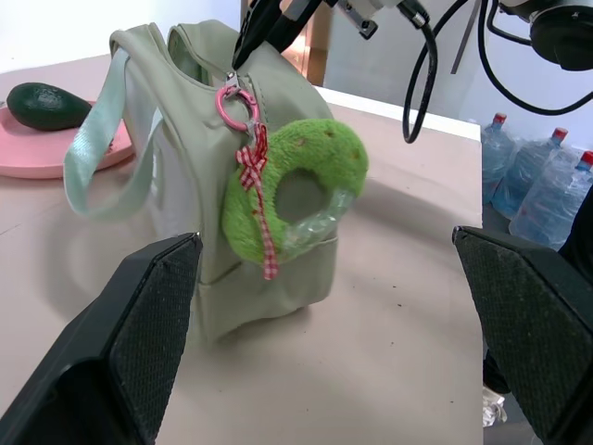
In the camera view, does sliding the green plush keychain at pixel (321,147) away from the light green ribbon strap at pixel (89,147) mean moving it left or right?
right
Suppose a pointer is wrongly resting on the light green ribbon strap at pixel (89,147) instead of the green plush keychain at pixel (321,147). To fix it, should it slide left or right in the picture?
right
